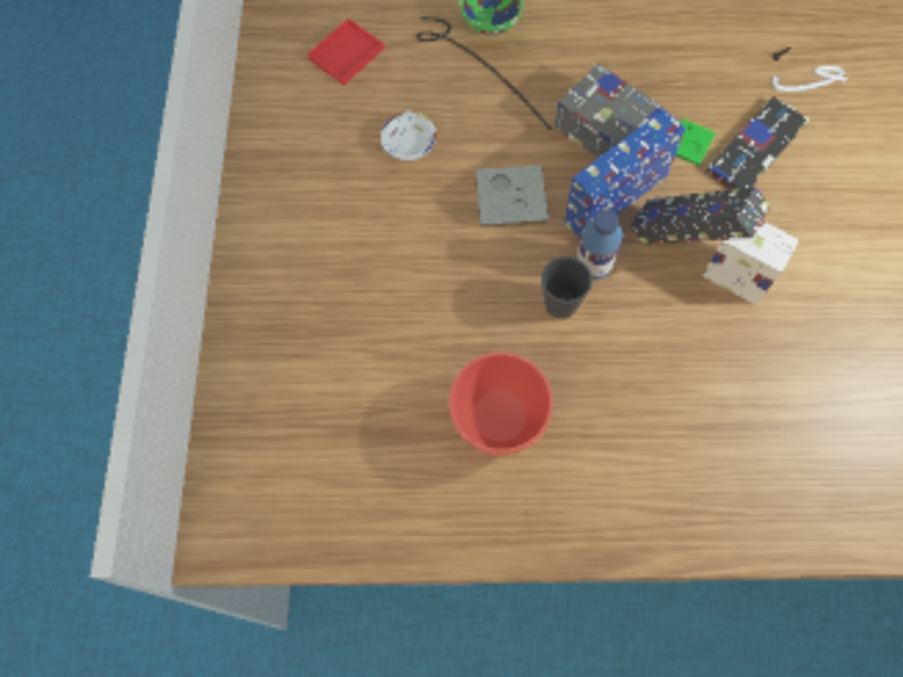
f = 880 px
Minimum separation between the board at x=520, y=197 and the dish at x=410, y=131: 71 mm
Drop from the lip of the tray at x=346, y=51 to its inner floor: 10 mm
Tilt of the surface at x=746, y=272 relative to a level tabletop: 89°
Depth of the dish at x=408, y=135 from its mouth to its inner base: 16 mm
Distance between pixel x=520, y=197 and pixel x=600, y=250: 175 mm
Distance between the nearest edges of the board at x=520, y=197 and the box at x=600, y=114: 68 mm
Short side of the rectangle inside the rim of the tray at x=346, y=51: 70 mm
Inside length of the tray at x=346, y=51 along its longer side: 86 mm
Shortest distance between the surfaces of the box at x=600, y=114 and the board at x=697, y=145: 27 mm
